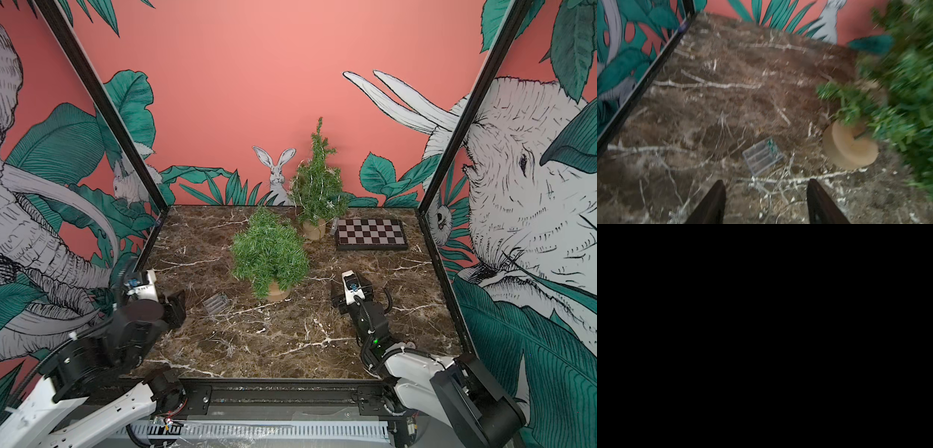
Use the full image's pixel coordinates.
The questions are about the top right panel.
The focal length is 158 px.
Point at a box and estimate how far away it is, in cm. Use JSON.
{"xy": [763, 156], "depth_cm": 35.1}
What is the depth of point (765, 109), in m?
0.417
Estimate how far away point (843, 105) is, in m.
0.240
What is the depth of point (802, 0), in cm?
56.6
